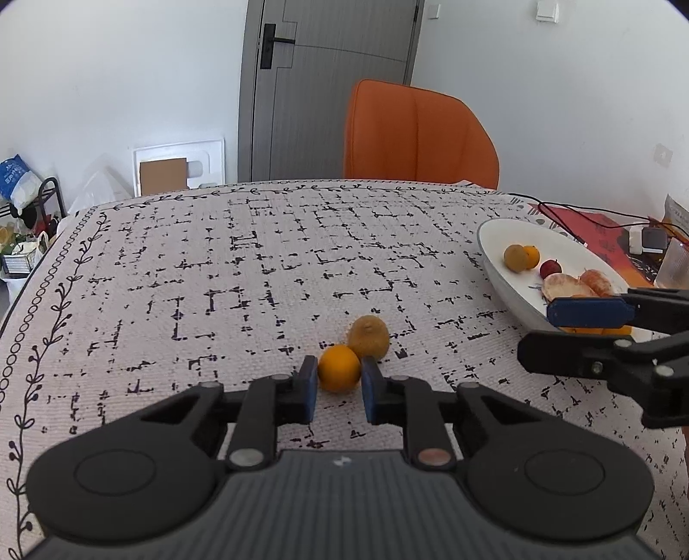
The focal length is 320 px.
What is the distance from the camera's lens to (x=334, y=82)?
4.455 ft

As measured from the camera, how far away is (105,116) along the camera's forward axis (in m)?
1.040

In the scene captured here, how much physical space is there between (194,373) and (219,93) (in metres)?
1.503

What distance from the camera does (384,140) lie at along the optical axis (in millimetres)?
649

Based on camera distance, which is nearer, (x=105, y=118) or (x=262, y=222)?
(x=262, y=222)

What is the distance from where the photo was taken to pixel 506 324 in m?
0.231

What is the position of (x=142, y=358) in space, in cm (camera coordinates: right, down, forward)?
(-11.8, 4.2, 16.0)

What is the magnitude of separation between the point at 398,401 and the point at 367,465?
0.140ft

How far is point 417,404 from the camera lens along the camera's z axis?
86 millimetres

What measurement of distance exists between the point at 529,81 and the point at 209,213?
115.4cm

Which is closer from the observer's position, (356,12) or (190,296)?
(190,296)

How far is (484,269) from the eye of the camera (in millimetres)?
288

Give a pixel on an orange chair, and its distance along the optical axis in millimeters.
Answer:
(414,129), 713 millimeters

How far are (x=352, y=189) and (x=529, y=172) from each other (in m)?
0.889

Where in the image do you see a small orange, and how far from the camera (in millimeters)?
(338, 367), 148 millimeters

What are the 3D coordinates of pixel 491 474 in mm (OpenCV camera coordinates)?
(30, 37, 51)

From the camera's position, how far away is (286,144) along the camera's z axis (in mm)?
1484

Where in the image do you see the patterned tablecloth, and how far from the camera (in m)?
(215, 280), 0.227 m

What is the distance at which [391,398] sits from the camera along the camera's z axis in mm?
100

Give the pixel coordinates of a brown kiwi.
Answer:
(369, 337)
